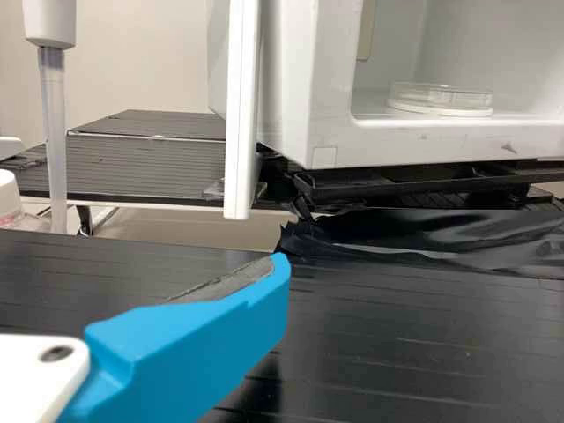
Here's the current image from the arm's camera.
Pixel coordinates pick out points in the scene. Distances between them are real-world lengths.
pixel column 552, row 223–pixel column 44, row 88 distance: 42.9 cm
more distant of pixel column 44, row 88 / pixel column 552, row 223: pixel column 552, row 223
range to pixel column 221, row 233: 34.9 cm
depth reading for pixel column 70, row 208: 35.3 cm
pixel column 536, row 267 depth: 28.6 cm
